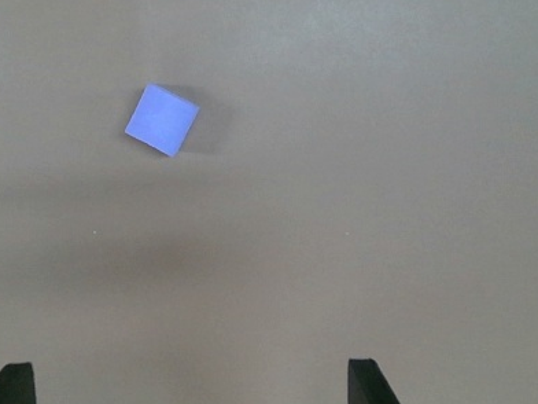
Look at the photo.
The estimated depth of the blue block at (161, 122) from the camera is 574 millimeters.
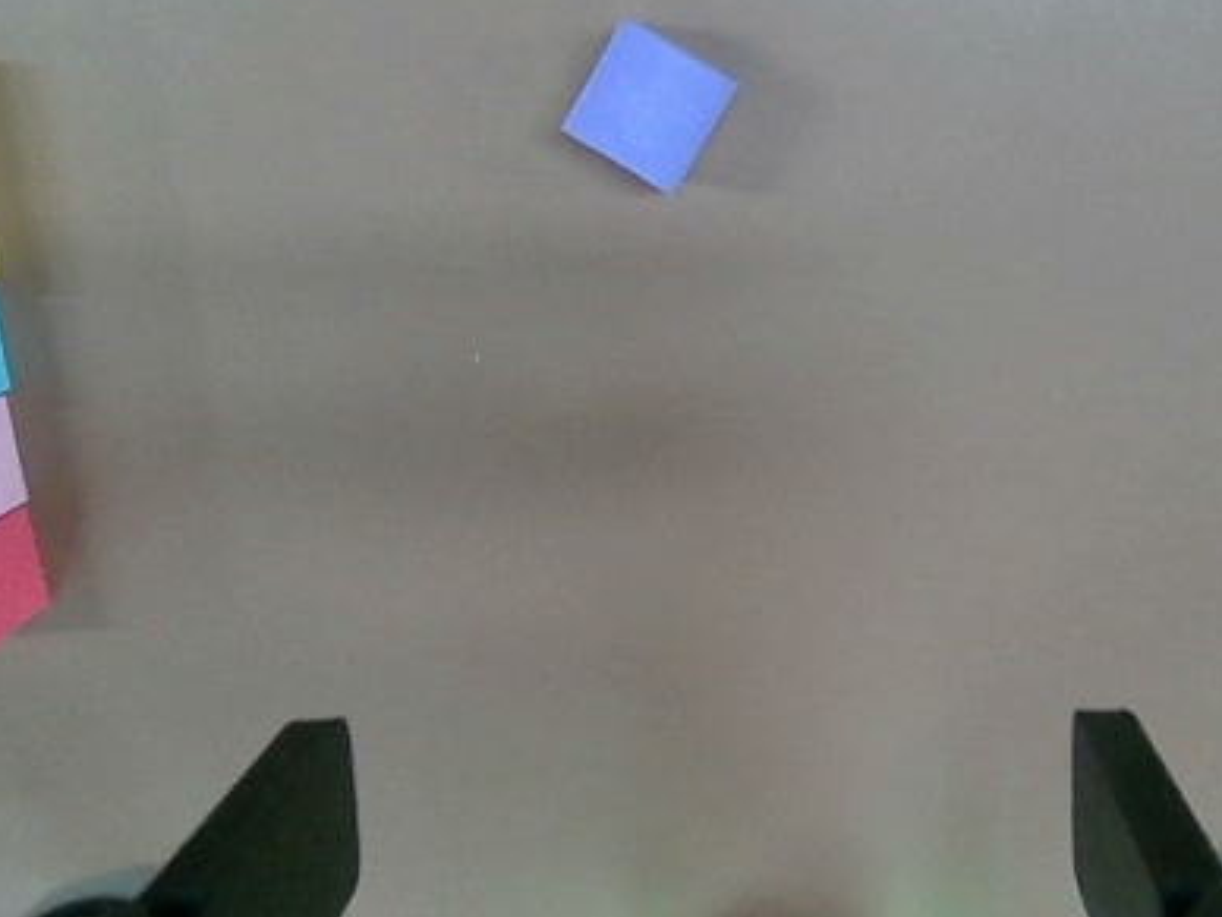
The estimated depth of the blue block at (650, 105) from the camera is 565 millimeters.
